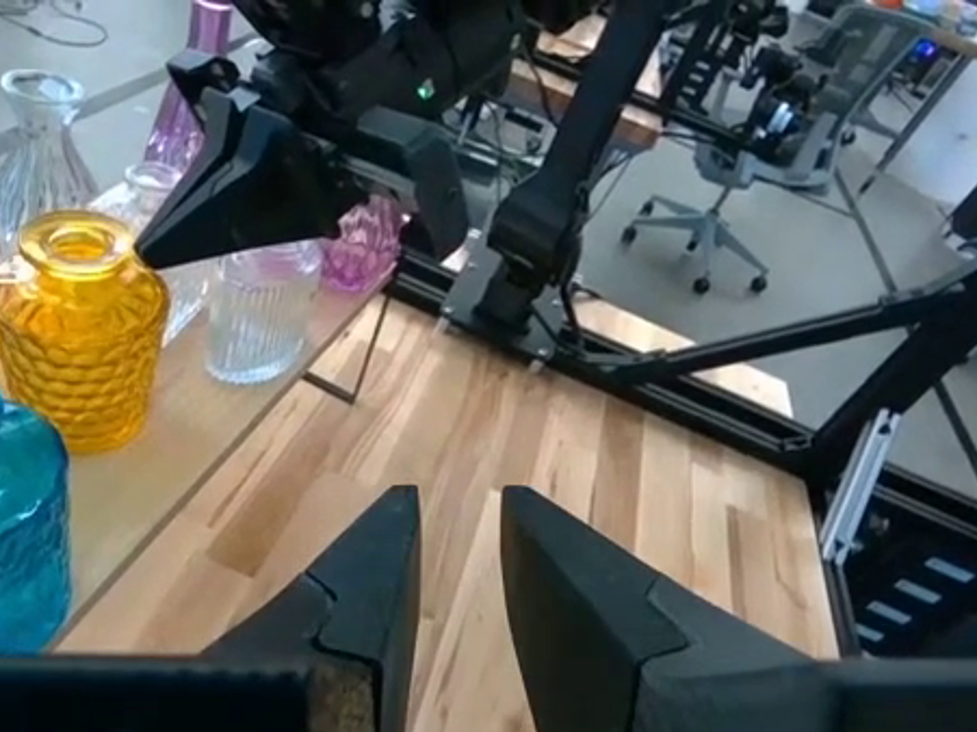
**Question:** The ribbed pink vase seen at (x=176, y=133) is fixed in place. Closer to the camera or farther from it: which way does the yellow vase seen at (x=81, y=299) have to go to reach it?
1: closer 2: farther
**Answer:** 2

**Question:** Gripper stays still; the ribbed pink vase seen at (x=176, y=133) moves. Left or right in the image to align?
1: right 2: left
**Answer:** 1

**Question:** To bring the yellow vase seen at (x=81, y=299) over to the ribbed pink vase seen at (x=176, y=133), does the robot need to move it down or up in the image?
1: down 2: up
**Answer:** 2

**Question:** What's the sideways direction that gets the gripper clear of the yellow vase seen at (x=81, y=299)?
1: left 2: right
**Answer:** 2

